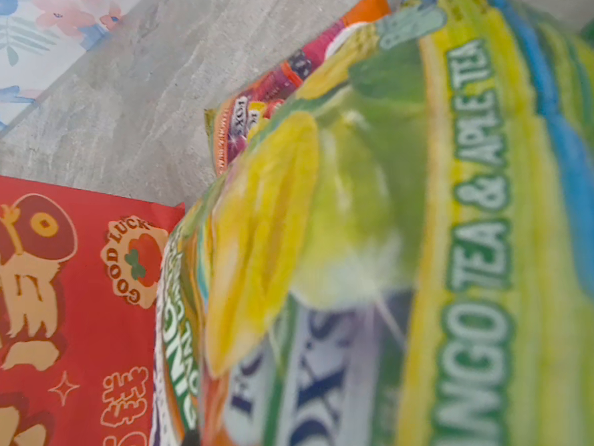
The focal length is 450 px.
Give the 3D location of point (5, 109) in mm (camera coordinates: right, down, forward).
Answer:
(-477, -173, 661)

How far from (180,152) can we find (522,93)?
335 mm

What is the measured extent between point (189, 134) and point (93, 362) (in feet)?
0.656

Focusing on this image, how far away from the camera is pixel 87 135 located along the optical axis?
0.485 metres

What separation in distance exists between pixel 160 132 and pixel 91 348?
0.219m

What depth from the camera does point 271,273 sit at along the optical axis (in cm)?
7.5

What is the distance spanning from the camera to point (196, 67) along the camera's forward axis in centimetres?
38.4

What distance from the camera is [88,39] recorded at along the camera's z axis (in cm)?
53.7

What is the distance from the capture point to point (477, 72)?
0.079 m

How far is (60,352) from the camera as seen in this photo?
0.226 meters

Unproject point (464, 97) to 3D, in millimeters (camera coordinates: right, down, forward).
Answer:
(26, -19, 76)

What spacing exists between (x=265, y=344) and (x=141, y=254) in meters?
0.234

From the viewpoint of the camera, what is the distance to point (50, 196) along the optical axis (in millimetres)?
243

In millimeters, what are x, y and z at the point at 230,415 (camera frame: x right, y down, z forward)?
(-11, 27, 70)

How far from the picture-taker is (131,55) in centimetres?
45.3

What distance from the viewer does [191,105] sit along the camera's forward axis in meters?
0.381
